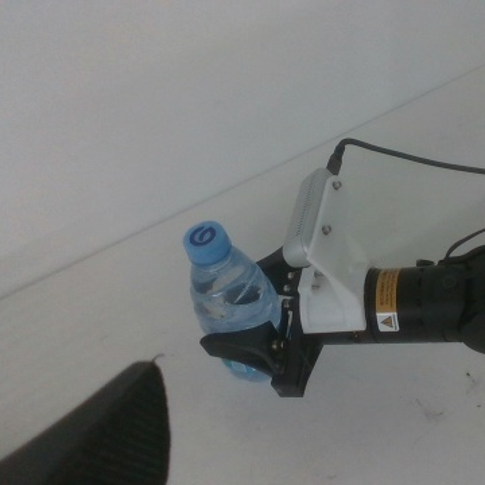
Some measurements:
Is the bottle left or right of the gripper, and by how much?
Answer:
Left: 0.082 m.
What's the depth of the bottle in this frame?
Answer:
0.446 m.
